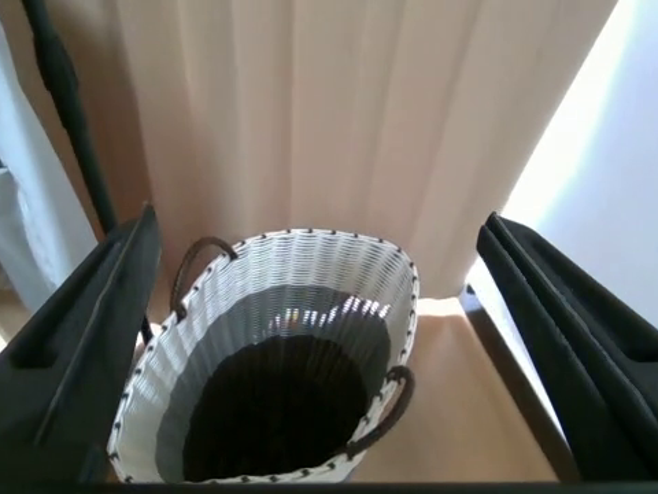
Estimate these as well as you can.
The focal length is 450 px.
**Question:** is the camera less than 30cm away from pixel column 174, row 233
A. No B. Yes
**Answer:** A. No

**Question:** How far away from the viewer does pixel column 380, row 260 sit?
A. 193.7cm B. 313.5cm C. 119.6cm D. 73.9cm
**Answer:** D. 73.9cm

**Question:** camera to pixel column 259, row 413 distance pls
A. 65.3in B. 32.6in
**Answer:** B. 32.6in

